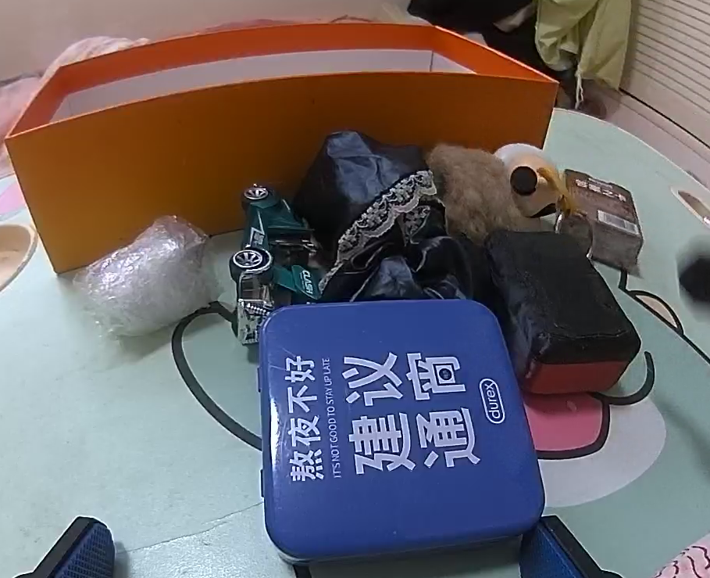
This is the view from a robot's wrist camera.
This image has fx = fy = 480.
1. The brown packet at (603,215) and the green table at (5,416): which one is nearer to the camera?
green table
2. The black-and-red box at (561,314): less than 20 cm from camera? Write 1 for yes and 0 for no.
1
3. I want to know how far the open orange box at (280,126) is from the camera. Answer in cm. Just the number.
17.4
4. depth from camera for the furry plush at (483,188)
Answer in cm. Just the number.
17.5
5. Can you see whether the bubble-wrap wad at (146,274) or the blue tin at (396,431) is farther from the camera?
bubble-wrap wad
